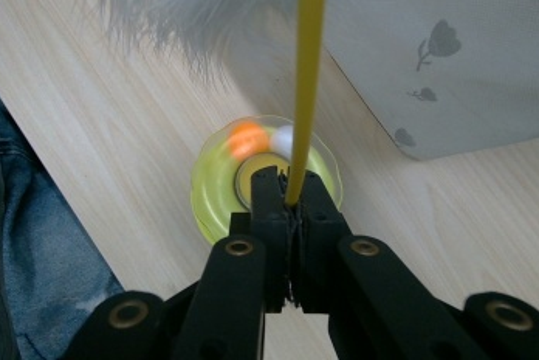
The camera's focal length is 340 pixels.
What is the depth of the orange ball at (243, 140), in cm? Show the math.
Real size ≈ 2.0 cm
Edge pixels: (230, 146), (266, 132)
Size in the image = √((266 - 230)² + (146 - 132)²) = 39 px
Distance = focal length · real size / size in the image = 340 · 2.0 / 39 = 17.4 cm
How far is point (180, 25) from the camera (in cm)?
29.2
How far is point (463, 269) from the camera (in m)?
0.28
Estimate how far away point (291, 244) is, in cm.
8.9
